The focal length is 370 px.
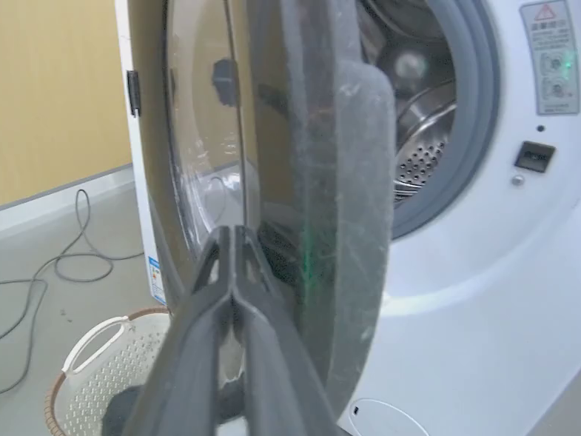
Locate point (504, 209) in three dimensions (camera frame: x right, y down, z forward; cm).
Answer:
(18.7, -0.8, 35.4)

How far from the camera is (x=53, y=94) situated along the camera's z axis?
3.030 ft

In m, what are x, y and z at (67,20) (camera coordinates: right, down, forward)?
(-0.601, -0.543, 0.884)

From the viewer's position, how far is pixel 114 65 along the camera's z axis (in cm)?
104.6

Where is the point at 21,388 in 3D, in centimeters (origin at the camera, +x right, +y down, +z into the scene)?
(-47.4, 30.5, 56.2)

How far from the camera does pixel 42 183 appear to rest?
0.99m

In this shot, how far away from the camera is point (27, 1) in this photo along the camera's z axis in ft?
2.58

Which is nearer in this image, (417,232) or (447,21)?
(447,21)

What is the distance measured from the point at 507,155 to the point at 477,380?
24.1 centimetres

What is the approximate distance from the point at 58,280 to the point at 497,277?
0.88 metres

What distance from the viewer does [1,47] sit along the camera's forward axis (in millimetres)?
775

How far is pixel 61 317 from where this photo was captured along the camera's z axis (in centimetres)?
71.0

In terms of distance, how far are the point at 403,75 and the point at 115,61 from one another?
0.85m

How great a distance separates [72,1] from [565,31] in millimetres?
1078

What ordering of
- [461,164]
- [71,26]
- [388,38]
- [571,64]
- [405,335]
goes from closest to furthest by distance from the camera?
[571,64] → [461,164] → [405,335] → [388,38] → [71,26]

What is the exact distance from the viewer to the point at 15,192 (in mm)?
928

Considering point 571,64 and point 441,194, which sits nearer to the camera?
point 571,64

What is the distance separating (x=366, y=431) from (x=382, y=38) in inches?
26.13

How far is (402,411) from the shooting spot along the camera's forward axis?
49.7 centimetres

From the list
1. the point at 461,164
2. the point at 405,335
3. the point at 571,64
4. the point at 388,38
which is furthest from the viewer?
the point at 388,38

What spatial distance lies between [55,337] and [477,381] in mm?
722

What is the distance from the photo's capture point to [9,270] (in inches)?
31.72

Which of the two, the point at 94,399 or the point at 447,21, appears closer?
the point at 447,21
